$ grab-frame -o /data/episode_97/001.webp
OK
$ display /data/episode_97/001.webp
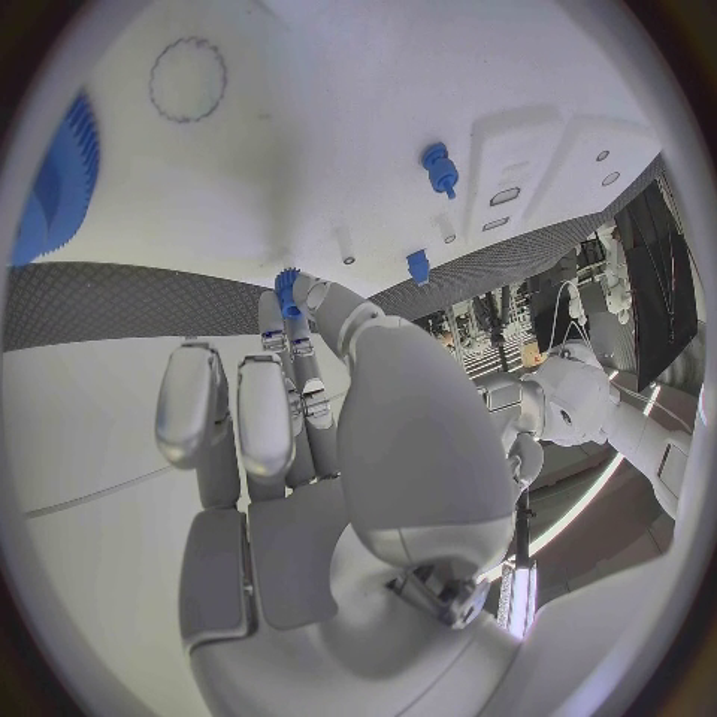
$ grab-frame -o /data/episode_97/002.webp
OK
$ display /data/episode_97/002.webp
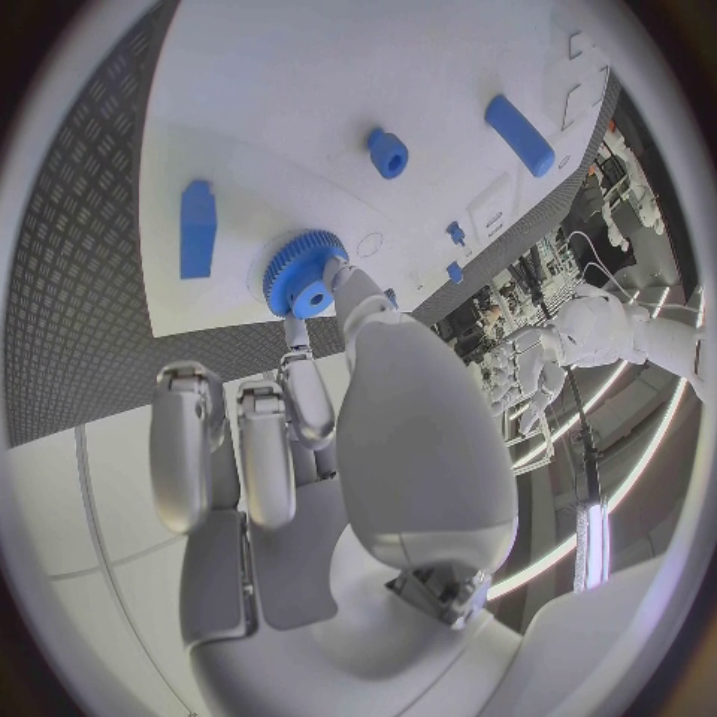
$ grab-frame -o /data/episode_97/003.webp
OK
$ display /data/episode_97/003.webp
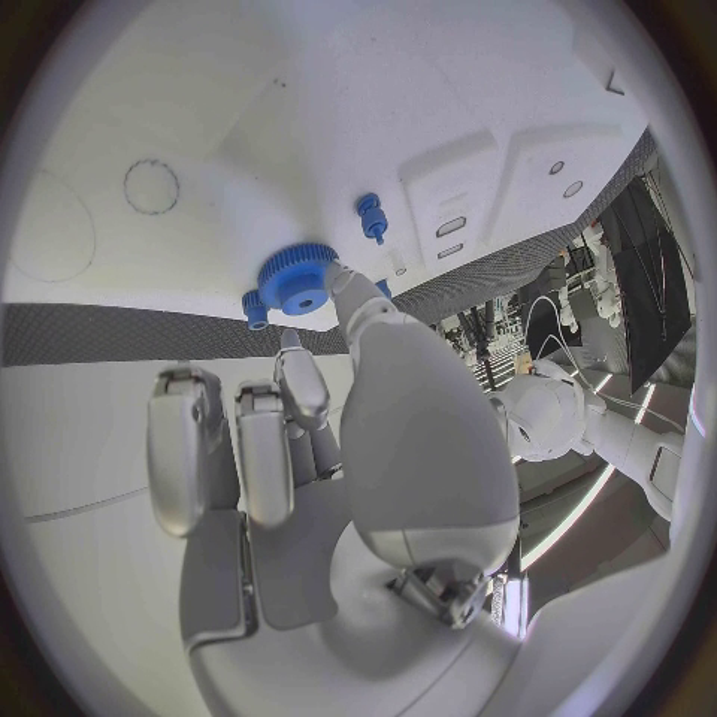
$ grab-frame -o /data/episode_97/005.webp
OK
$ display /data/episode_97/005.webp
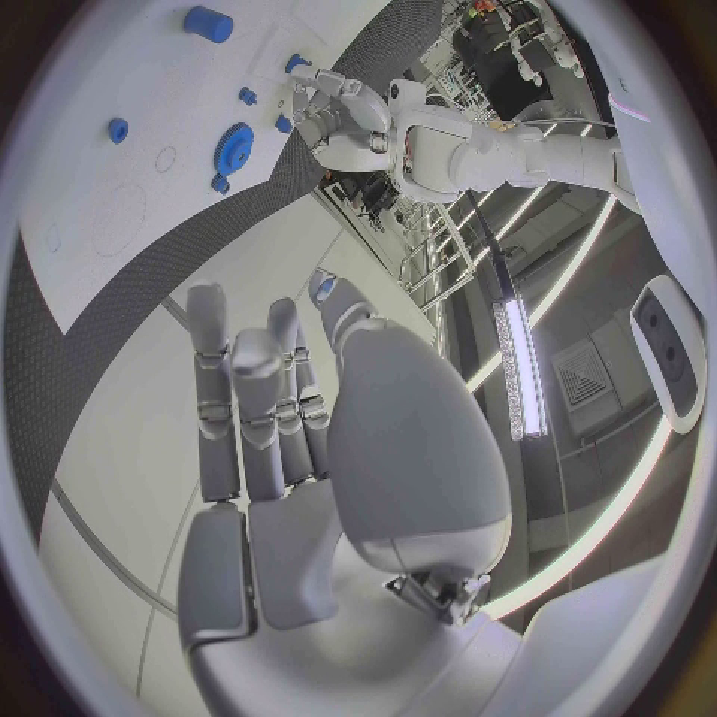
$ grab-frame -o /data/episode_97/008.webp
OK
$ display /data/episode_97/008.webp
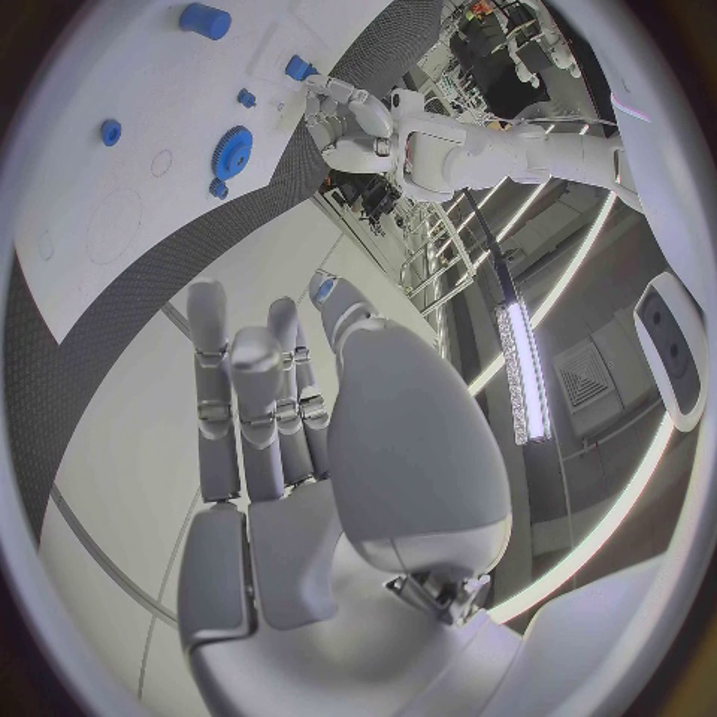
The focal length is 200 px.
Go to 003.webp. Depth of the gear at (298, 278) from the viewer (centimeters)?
12.7 cm
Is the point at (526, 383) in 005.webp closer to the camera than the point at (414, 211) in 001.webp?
nope
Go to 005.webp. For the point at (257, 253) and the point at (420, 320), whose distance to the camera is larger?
the point at (420, 320)
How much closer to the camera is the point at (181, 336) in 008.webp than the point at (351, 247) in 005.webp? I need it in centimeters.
50.3 cm
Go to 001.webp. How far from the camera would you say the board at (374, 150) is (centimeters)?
7.2 cm
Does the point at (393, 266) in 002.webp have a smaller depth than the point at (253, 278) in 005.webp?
yep
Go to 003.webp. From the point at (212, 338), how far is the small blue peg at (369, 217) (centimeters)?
23.9 cm
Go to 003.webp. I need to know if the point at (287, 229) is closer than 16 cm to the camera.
yep
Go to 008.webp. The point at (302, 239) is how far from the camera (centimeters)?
131.7 cm
